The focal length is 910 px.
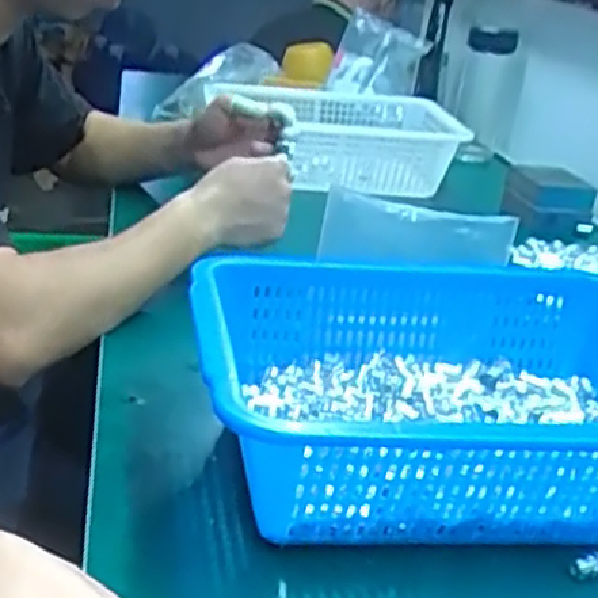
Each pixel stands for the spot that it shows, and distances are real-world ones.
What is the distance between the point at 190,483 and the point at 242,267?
156mm

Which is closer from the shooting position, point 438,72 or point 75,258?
point 75,258

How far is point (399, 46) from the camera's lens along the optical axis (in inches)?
59.01

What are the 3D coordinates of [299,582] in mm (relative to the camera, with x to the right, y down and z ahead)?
(0, 149, 469)

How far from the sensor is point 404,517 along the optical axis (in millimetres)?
473

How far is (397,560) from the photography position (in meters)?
0.48

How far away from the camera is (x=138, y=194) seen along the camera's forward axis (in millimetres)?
1036

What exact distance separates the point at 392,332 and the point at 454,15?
3.197 ft

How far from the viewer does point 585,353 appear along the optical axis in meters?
0.64

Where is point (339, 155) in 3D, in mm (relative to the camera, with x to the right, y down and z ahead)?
(48, -173, 1147)

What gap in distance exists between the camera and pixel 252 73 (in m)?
1.49

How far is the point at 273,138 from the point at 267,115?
0.02 m

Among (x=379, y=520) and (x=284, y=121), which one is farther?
(x=284, y=121)

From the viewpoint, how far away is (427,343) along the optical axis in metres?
0.65

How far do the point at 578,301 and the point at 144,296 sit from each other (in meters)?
0.32

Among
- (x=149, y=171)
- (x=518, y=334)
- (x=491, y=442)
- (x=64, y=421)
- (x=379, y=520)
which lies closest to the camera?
(x=491, y=442)

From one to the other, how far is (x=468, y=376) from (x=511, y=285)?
0.234 feet

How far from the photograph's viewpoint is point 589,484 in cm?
47.9

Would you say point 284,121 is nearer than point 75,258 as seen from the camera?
No

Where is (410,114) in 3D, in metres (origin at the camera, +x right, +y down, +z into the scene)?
(0.153, -0.254, 1.323)

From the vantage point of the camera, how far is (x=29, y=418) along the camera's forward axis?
86.5cm

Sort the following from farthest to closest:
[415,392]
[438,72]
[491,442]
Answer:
[438,72] > [415,392] > [491,442]

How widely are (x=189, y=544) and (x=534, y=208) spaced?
73.8 centimetres
